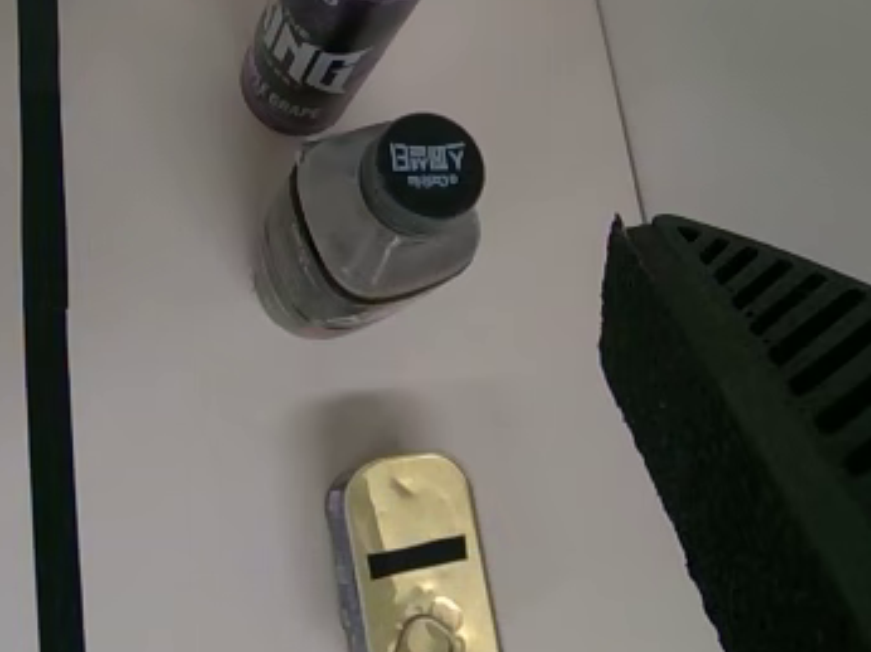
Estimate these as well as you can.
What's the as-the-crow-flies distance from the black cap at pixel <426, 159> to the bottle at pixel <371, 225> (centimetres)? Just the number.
3.1

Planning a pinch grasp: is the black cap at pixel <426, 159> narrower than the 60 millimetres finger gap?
Yep.

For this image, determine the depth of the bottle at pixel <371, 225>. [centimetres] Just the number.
34.2

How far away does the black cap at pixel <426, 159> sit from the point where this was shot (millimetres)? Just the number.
330

